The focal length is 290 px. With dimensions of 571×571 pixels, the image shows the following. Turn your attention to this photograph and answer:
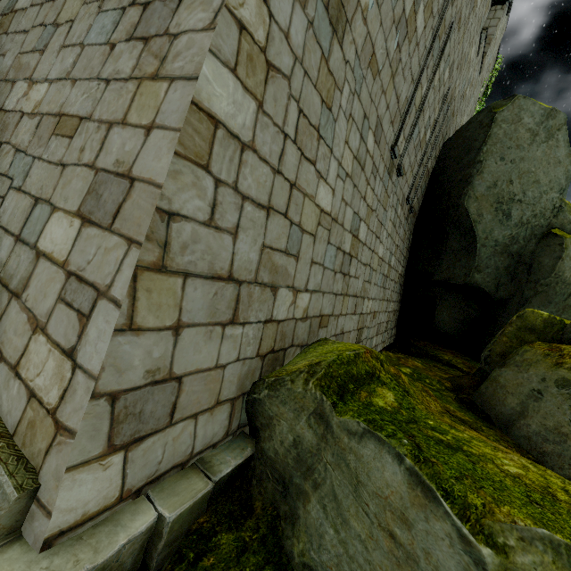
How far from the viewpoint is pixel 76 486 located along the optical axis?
1520 mm

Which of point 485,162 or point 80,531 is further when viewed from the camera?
point 485,162

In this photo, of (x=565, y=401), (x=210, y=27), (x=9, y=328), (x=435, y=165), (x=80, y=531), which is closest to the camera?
(x=80, y=531)

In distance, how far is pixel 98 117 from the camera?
7.14ft

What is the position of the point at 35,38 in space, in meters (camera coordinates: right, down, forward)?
(-2.82, -2.78, 3.21)

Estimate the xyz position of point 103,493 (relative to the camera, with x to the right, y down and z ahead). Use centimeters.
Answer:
(-105, 120, 165)

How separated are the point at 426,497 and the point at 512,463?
3.24 ft

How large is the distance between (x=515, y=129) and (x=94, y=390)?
12111 millimetres

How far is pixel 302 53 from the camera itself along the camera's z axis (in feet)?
8.64

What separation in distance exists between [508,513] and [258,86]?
2.92 meters

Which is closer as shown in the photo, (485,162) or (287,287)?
(287,287)

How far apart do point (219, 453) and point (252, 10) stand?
3425 mm

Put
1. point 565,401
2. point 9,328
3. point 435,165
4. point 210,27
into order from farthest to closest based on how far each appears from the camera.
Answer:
point 435,165, point 565,401, point 9,328, point 210,27

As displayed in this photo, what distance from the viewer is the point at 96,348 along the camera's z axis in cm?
158

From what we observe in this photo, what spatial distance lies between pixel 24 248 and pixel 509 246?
11626 millimetres

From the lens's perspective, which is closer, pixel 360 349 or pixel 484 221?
pixel 360 349

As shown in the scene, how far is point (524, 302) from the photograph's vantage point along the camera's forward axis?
8.96 metres

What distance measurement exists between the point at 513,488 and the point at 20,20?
6.68 m

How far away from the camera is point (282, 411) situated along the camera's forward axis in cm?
236

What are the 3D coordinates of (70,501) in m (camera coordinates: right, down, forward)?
(-1.14, 1.14, 1.50)

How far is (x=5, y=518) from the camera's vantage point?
4.62ft

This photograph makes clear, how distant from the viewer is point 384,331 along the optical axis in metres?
9.84

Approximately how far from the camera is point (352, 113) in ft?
13.0
